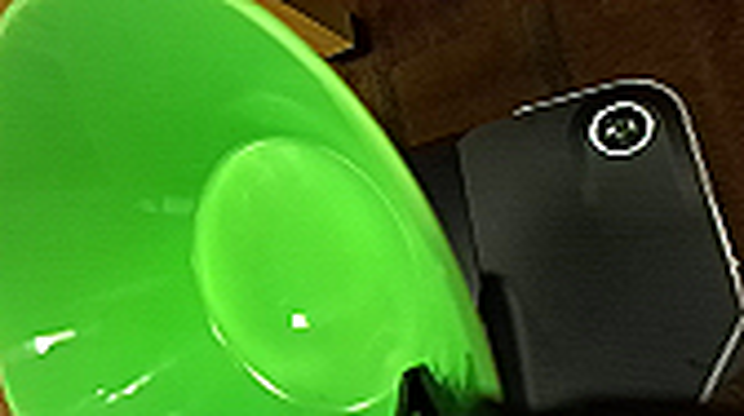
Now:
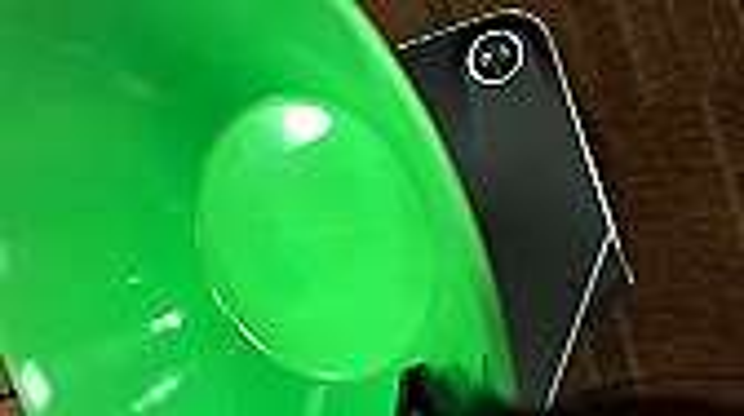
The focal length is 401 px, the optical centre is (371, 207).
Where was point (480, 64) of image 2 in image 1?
[604, 135]
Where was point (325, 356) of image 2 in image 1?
out of view
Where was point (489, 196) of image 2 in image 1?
[608, 265]
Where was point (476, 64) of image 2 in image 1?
[600, 134]
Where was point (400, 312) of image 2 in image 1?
out of view
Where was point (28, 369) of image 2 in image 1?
out of view
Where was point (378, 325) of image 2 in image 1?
out of view
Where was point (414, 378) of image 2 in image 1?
on the gripper
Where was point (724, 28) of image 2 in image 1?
out of view
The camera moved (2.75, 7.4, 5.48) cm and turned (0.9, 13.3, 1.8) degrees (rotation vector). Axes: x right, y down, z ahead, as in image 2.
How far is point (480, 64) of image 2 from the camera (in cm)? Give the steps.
In image 1: (604, 135)
Lens distortion: small
With the camera's turn undone = (604, 135) rotated by (-0.9, -13.3, -1.8) degrees = (490, 143)
Shift in y = 143 - 64 = 79 px
Pixels from centre = 143 - 207 = -64 px
Depth = (focal length · move down - pixels from centre · move ahead) / shift = (401 · 7.4 - (-64) · 5.48) / 79 = (2967.4 - (-350.72)) / 79 = 3318.12 / 79 = 42.0 cm
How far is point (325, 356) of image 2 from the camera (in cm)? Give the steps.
In image 1: out of view, so can't triangulate
Depth by eye ≈ 17.0 cm
